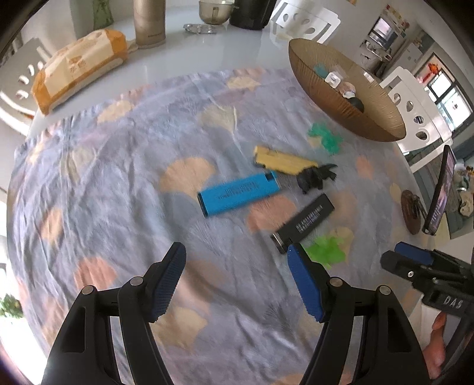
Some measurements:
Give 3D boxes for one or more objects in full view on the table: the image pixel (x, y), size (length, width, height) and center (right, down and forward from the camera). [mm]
1. black plastic toy: [310, 178], [54, 21, 30], [85, -14, 184] mm

